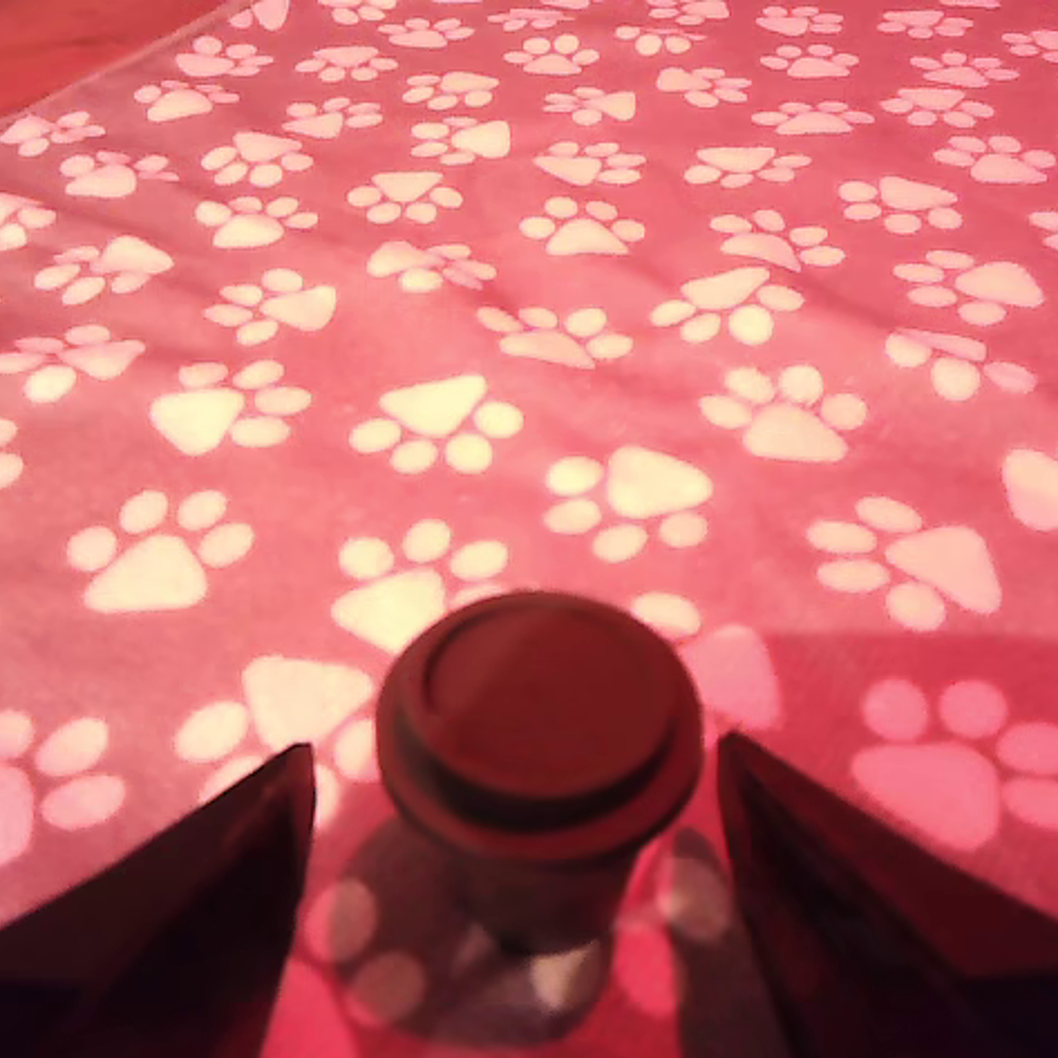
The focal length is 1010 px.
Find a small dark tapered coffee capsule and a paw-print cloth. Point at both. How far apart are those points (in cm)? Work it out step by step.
Small dark tapered coffee capsule: pixel (537, 721), depth ~ 10.4 cm
Paw-print cloth: pixel (750, 325), depth ~ 23.2 cm
Difference in the image plane ~ 8.9 cm
Depth difference = 23.2 - 10.4 = 12.8 cm
Total distance = sqrt(difference in the image plane**2 + depth difference**2) = sqrt(8.9**2 + 12.8**2) = 15.6 cm
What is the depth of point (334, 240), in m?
0.27
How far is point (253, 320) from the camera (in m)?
0.24
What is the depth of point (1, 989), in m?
0.06
